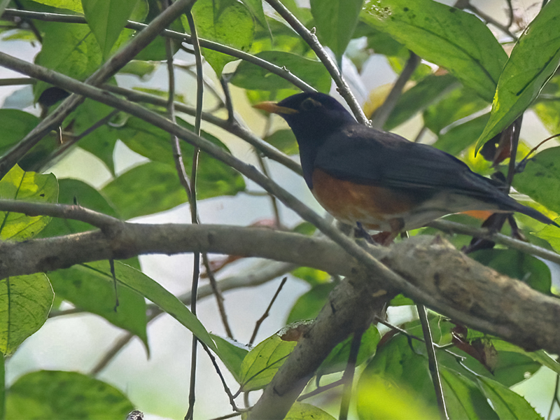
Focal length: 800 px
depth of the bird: 57 centimetres.
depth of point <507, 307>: 35 centimetres.
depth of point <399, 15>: 51 centimetres.
